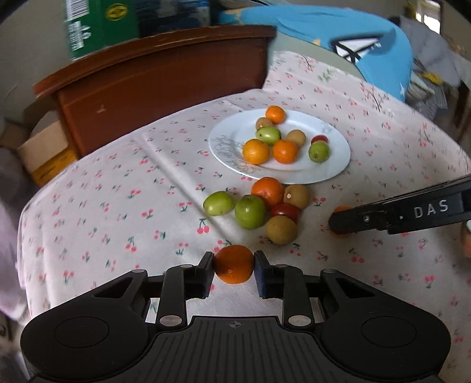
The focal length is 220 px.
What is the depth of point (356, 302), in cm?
6.5
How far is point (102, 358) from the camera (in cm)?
3.9
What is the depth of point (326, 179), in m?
0.238
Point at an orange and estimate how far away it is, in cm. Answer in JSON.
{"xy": [234, 262], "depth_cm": 13.4}
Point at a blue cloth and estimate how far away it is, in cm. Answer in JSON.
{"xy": [386, 65], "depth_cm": 25.6}
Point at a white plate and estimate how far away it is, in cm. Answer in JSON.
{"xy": [228, 137], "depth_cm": 31.5}
